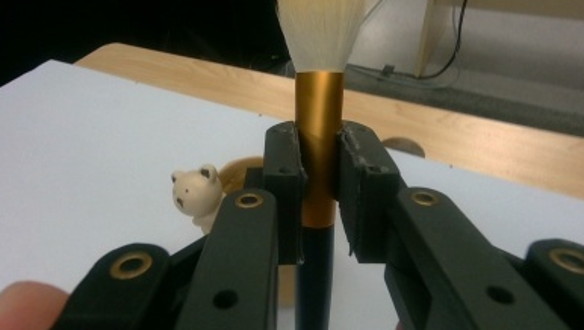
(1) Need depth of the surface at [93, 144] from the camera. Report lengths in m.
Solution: The camera is separated from the surface at [93, 144] by 0.368 m.
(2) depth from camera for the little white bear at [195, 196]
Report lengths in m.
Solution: The little white bear at [195, 196] appears at a camera distance of 0.174 m.
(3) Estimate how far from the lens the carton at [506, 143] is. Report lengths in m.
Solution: I can't answer that: there isn't a carton in the photo.
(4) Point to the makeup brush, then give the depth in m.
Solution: [319, 93], 0.084 m
